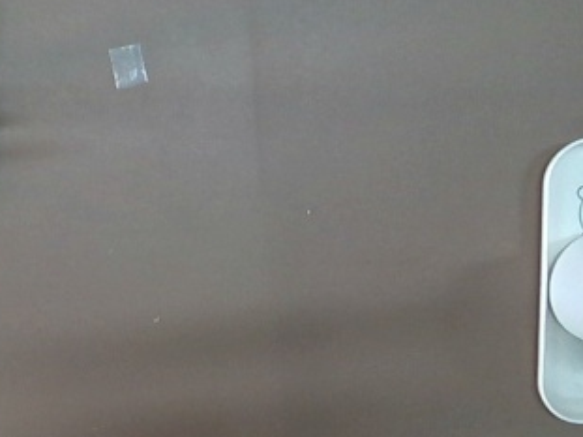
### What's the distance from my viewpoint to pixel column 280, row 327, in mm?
Approx. 569 mm

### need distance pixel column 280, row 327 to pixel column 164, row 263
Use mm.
Approx. 104 mm

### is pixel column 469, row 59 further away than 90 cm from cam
No

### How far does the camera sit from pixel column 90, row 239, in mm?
Approx. 550 mm

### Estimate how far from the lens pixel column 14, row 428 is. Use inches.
Approx. 21.6 in

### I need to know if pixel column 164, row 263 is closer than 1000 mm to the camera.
Yes

